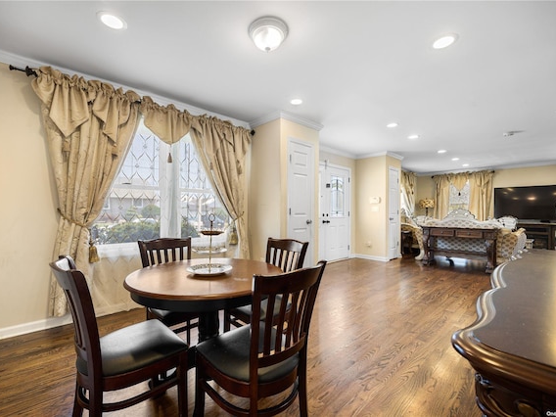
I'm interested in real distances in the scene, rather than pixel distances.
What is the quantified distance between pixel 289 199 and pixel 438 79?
2173mm

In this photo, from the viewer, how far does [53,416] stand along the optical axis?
137cm

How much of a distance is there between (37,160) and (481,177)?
1018 centimetres

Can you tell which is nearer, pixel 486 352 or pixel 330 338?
pixel 486 352

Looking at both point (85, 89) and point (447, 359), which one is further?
point (85, 89)

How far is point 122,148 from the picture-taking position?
273 cm

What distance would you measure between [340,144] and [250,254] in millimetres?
3086

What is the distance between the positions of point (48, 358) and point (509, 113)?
5.89 m

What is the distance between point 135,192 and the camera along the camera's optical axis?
9.71 ft

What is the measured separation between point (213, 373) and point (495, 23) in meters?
2.96

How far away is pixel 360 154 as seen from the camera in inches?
249

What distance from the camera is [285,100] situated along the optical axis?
3.26m

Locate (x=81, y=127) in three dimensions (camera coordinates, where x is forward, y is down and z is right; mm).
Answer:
(2460, -796, -1935)

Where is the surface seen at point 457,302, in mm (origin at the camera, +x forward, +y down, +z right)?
(3359, 1197, 2270)

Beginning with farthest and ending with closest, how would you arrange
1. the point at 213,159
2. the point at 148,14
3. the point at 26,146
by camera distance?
the point at 213,159 → the point at 26,146 → the point at 148,14

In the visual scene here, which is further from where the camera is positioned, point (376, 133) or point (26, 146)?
point (376, 133)

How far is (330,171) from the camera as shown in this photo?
5891mm

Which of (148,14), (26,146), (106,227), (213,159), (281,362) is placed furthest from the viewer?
(213,159)

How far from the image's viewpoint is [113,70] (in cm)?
253

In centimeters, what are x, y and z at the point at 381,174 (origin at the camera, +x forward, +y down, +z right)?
(609, -79, 239)

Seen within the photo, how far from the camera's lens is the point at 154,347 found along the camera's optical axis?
1269 millimetres

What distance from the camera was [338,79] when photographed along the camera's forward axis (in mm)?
2779

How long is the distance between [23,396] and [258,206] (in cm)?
294
